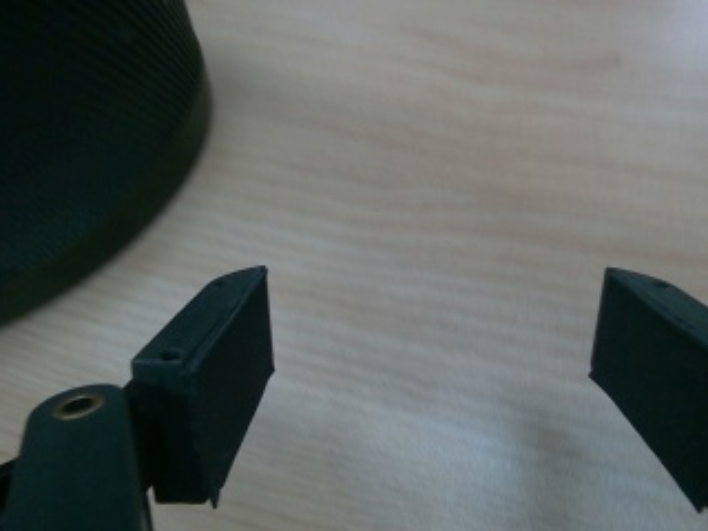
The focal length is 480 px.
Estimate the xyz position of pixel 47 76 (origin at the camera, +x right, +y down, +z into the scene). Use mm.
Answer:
(-83, -52, 137)

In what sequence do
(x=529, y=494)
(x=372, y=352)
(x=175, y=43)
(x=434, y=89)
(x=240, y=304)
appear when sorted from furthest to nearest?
(x=434, y=89), (x=175, y=43), (x=372, y=352), (x=529, y=494), (x=240, y=304)

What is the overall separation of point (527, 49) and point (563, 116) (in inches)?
1.76

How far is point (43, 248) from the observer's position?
157 millimetres

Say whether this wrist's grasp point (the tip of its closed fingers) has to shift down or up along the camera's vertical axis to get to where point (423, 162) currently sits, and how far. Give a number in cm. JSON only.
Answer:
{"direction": "up", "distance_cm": 4.4}

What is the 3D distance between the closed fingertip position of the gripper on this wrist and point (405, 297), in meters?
0.035

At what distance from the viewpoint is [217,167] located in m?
0.184

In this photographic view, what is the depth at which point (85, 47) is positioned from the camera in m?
0.141

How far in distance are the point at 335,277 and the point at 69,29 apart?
10.0 centimetres

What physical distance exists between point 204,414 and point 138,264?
108 millimetres

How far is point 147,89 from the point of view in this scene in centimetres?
16.2

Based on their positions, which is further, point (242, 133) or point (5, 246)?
point (242, 133)

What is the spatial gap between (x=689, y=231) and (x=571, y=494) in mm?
94

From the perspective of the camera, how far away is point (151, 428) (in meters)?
0.068

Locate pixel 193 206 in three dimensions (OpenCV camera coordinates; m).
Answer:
(-0.056, -0.021, 0.174)

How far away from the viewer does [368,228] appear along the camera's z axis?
0.529 feet

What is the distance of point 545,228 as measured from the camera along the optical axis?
15.4 cm

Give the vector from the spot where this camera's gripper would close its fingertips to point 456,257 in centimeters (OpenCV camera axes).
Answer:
(1.6, -0.9, 4.0)

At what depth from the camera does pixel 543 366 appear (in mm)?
130

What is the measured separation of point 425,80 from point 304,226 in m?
0.088

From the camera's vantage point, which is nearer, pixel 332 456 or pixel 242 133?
pixel 332 456

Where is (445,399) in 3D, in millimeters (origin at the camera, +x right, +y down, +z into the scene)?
(25, 36, 128)

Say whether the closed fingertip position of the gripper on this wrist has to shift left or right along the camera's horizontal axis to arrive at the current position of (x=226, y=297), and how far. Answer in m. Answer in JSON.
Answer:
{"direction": "left", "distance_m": 0.039}

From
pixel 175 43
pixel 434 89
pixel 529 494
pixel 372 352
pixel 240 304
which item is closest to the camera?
pixel 240 304

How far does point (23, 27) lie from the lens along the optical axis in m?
0.128

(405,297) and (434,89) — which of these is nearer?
(405,297)

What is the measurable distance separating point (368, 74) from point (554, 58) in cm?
8.1
